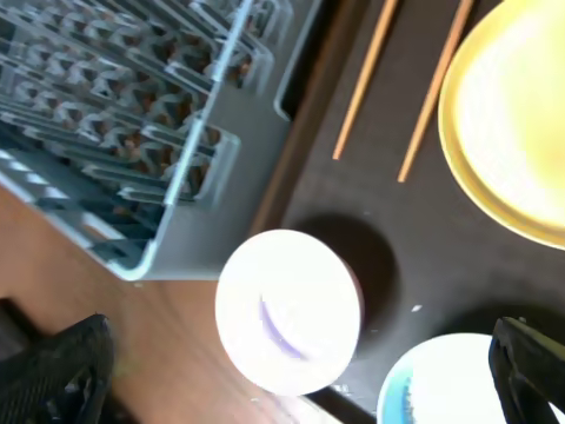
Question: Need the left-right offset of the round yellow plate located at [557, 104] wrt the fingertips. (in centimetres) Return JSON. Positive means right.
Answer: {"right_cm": 17.2}

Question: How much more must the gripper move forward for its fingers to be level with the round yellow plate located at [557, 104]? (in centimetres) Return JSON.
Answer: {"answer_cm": 18.8}

